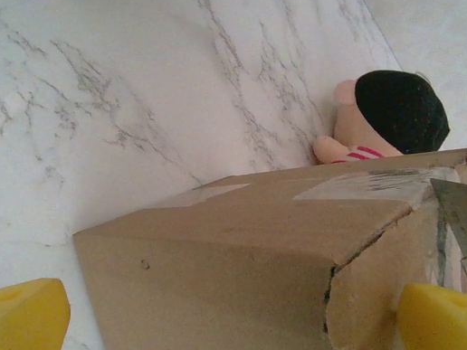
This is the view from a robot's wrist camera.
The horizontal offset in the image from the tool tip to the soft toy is 14.4 centimeters right.
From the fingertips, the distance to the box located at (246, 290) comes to 0.8 centimeters.
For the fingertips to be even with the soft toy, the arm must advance 25.0 centimeters.
